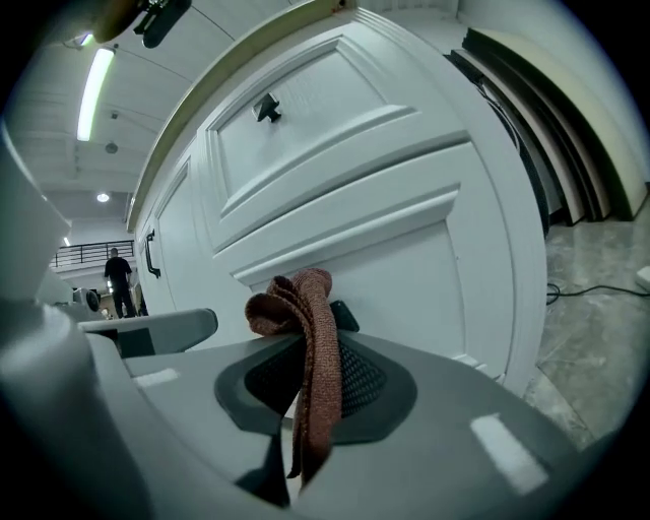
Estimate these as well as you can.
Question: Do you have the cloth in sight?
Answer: yes

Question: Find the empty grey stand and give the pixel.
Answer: empty grey stand not visible

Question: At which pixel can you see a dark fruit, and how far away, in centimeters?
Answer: not in this picture

